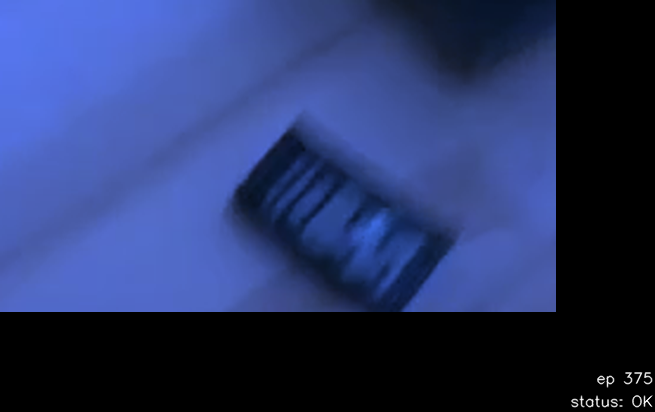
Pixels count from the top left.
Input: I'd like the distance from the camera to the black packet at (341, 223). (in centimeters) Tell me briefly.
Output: Estimated at 22.9 cm.
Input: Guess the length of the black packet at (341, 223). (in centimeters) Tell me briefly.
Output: It's about 6.1 cm long.
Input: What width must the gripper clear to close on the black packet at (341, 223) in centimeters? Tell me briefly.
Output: Around 3.5 cm, I'd say.
